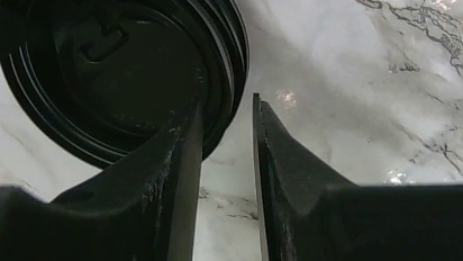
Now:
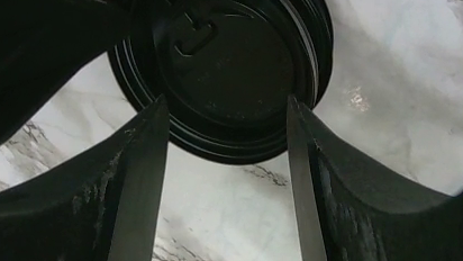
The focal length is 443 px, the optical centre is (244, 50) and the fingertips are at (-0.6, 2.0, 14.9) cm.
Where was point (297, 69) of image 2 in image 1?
[211, 78]
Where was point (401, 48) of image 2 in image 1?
[322, 56]
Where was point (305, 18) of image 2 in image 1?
[220, 26]
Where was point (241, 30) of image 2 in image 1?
[153, 38]
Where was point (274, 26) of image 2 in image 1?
[189, 34]
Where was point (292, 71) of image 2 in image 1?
[207, 81]
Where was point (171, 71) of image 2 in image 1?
[75, 79]
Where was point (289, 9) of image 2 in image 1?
[203, 17]
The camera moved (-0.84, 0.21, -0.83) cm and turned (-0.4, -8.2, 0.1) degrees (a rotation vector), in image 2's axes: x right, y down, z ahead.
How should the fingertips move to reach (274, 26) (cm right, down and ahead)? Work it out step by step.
In image 1: (189, 34)
Lens distortion: small
Without the rotation = (189, 34) rotated by (0.4, 8.2, -0.1) degrees = (253, 31)
Shift in x = 253 - 274 = -21 px
Pixels from centre = 253 - 244 = 9 px
Depth = (focal length · move right - pixels from centre · move ahead) / shift = (443 · (-0.84) - 9 · (-0.83)) / (-21) = (-372.12 - (-7.47)) / (-21) = -364.65 / (-21) = 17.4 cm
Right of the camera = (x - centre x) · depth / focal length = (274 - 244) · 17.4 / 443 = 1.2 cm
Down from the camera = (y - centre y) · depth / focal length = (26 - 50) · 17.4 / 443 = -0.9 cm
Offset = (right, down, depth) - fingertips = (1.2, -0.9, 17.4) - (-0.6, 2.0, 14.9) = (1.8, -2.9, 2.5) cm
Between the fingers? no
